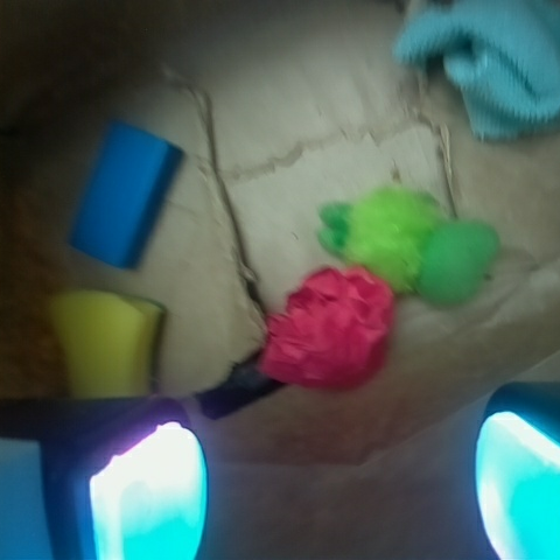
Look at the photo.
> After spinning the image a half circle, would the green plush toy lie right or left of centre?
Left
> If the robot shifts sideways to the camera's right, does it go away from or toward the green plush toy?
Toward
